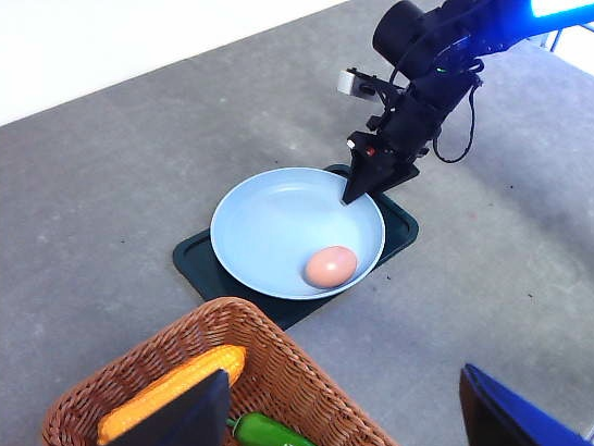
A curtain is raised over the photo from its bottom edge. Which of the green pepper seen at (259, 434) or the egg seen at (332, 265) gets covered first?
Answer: the green pepper
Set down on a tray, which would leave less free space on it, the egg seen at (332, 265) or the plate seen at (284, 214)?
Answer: the plate
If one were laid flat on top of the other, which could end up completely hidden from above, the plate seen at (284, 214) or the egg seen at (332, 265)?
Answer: the egg
